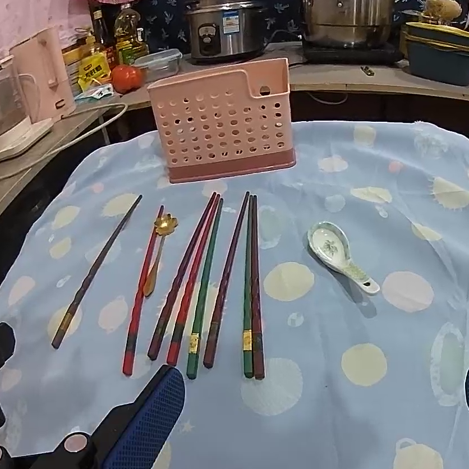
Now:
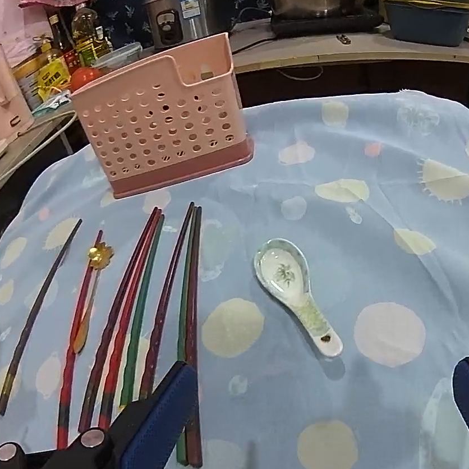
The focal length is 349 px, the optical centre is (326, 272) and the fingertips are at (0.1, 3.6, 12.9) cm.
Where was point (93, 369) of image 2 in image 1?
[164, 308]
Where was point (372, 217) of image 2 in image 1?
[395, 213]
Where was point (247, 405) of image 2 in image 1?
[302, 333]
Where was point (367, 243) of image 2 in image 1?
[391, 230]
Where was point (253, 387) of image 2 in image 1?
[307, 321]
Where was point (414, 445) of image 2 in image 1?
[426, 364]
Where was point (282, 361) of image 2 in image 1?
[329, 304]
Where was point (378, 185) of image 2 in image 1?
[398, 193]
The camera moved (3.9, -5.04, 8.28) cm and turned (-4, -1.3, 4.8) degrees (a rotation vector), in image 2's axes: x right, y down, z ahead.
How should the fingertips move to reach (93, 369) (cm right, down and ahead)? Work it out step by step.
Match in image 1: (164, 308)
Lens distortion: too large to triangulate
Depth: about 21.6 cm
Right of the camera: about -17.8 cm
Down from the camera: about 7.5 cm
From the fingertips = (right, down, depth) - fingertips = (-17.8, 7.5, 21.6) - (0.1, 3.6, 12.9) = (-17.9, 3.9, 8.7) cm
Between the fingers? no
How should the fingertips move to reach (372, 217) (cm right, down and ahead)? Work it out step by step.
Match in image 1: (395, 213)
Lens distortion: small
Corrected for the turn = (395, 213) rotated by (4, 1.3, -4.8) degrees = (398, 181)
Disparity in y = 181 - 217 = -36 px
Pixels from centre = 181 - 272 = -91 px
Depth = (focal length * move down - pixels from centre * move ahead) / disparity = (349 * (-5.04) - (-91) * 8.28) / (-36) = (-1758.96 - (-753.48)) / (-36) = -1005.48 / (-36) = 27.9 cm
Right of the camera = (x - centre x) * depth / focal length = (372 - 326) * 27.9 / 349 = 3.7 cm
Down from the camera = (y - centre y) * depth / focal length = (217 - 272) * 27.9 / 349 = -4.4 cm
From the fingertips = (right, down, depth) - fingertips = (3.7, -4.4, 27.9) - (0.1, 3.6, 12.9) = (3.6, -8.0, 15.0) cm
Between the fingers? no
